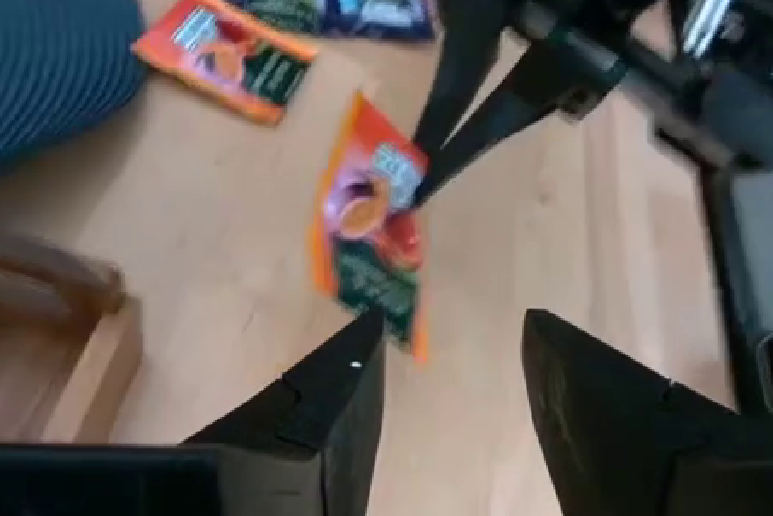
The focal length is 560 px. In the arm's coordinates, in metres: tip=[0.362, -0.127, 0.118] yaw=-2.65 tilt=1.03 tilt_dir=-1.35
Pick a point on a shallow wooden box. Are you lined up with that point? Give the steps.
Shallow wooden box: pixel (34, 373)
Going straight down, the gripper lands at: (282, 469)
Error right in the image ≈ -0.087 m
Error up in the image ≈ 0.019 m
Image right, in the arm's axes = (cos(yaw), sin(yaw)) = (cos(-2.65), sin(-2.65)) = (-0.882, -0.472)
Image up, in the arm's axes = (-sin(yaw), cos(yaw)) = (0.472, -0.882)
Move = error right × image right + error up × image up = -0.087 × (-0.882, -0.472) + 0.019 × (0.472, -0.882) = (0.086, 0.024) m
New position = tip + move = (0.362, -0.127) + (0.086, 0.024) = (0.448, -0.103) m
Distance to move = √(0.086² + 0.024²) = 0.089 m
Lined up (within 0.02 m)? 0.089 ≥ 0.02, so no
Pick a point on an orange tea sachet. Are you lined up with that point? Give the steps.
Orange tea sachet: pixel (236, 60)
Going straight down, the gripper lands at: (282, 469)
Error right in the image ≈ -0.050 m
Error up in the image ≈ 0.191 m
Image right, in the arm's axes = (cos(yaw), sin(yaw)) = (cos(-2.65), sin(-2.65)) = (-0.882, -0.472)
Image up, in the arm's axes = (-sin(yaw), cos(yaw)) = (0.472, -0.882)
Move = error right × image right + error up × image up = -0.050 × (-0.882, -0.472) + 0.191 × (0.472, -0.882) = (0.134, -0.145) m
New position = tip + move = (0.362, -0.127) + (0.134, -0.145) = (0.496, -0.272) m
Distance to move = √(0.134² + (-0.145)²) = 0.197 m
Lined up (within 0.02 m)? 0.197 ≥ 0.02, so no
